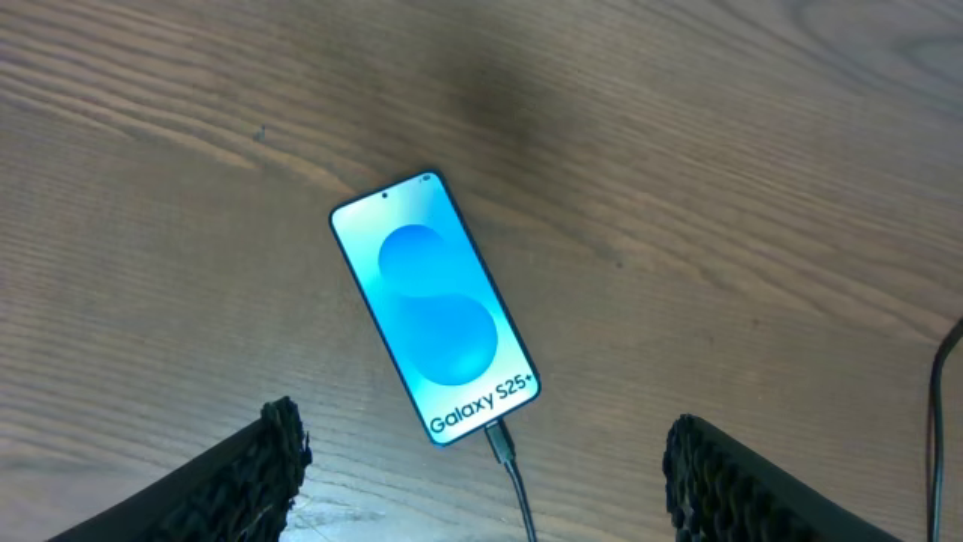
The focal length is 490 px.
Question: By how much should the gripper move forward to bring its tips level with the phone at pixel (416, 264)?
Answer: 20.2 cm forward.

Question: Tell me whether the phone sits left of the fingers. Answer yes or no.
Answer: Yes

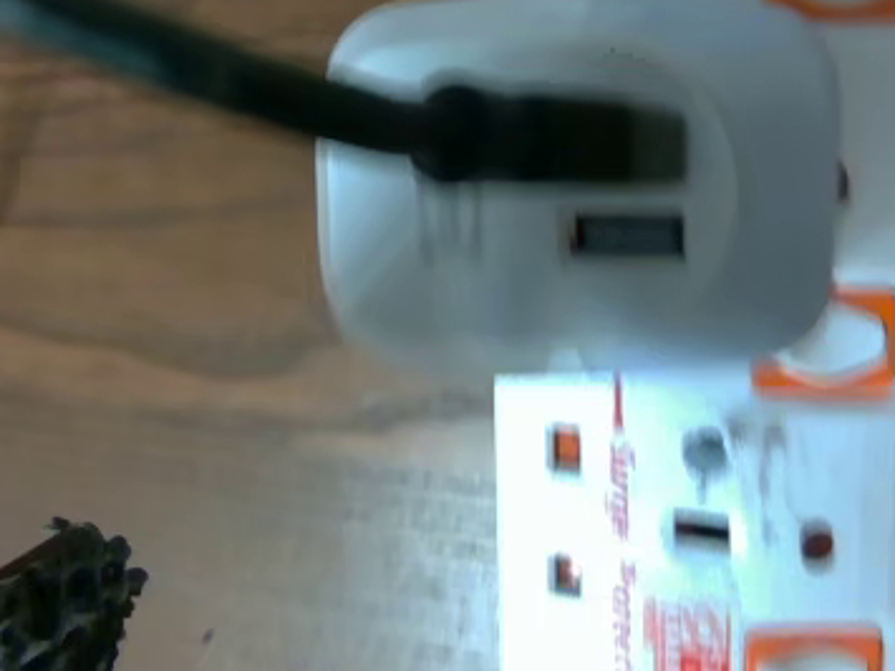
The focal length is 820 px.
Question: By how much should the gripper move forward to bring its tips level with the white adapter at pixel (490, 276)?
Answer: 1.9 cm forward.

